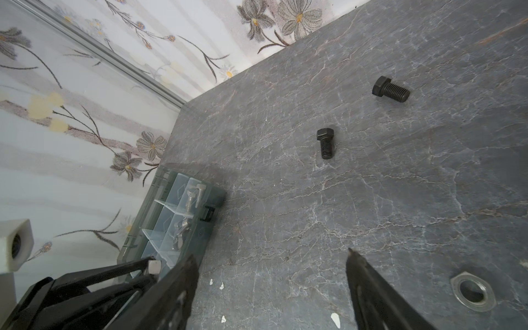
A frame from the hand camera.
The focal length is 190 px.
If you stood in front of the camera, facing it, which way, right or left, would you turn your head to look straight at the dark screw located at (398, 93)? left
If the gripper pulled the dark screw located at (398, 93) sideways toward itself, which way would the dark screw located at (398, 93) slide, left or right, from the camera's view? left
